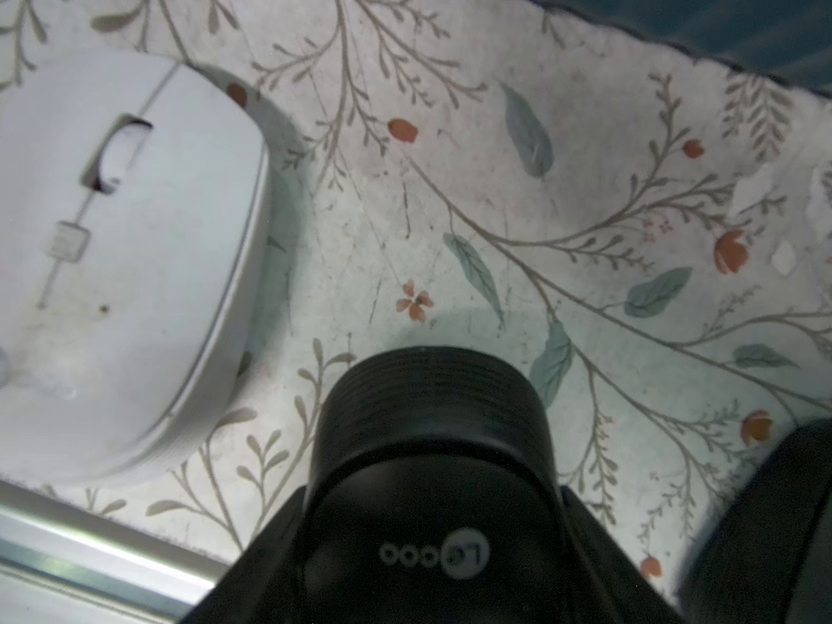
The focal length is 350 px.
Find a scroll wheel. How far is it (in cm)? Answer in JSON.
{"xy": [123, 146], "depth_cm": 7.4}
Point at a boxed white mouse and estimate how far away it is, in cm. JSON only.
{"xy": [109, 212], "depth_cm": 7.2}
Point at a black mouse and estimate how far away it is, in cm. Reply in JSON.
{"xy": [830, 542], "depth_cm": 9.7}
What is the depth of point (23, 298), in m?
0.068
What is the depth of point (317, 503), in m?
0.068
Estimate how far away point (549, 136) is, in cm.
10.2
